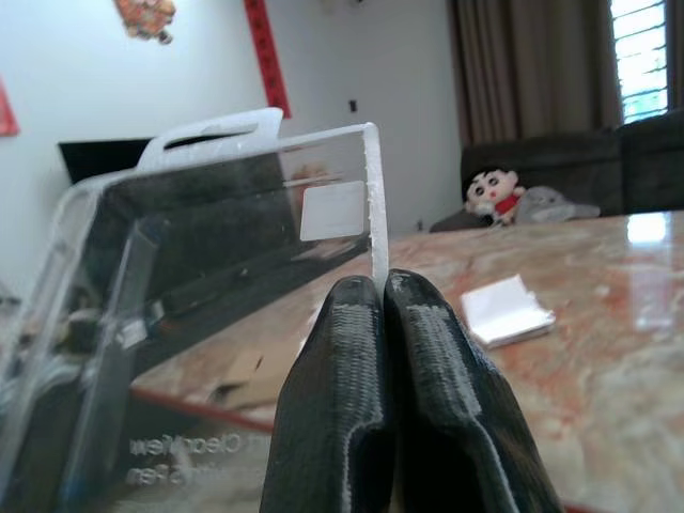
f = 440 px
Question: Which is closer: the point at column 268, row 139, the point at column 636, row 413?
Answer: point at column 268, row 139

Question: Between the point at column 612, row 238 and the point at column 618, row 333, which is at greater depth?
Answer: point at column 612, row 238

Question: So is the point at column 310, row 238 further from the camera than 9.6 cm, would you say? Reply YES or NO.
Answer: YES

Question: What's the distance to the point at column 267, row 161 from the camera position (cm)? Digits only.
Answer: 14.3

